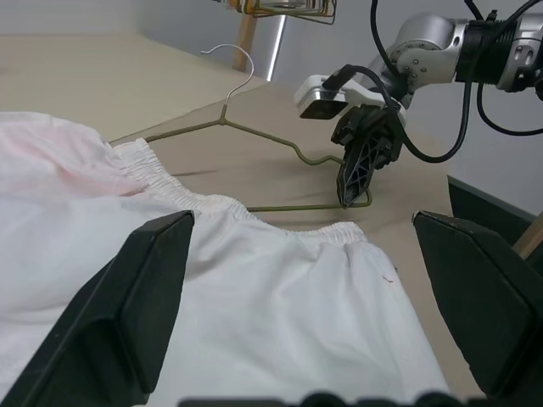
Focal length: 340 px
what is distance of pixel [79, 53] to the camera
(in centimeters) 61.5 cm
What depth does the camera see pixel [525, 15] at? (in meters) 0.294 m
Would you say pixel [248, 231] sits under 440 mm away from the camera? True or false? True
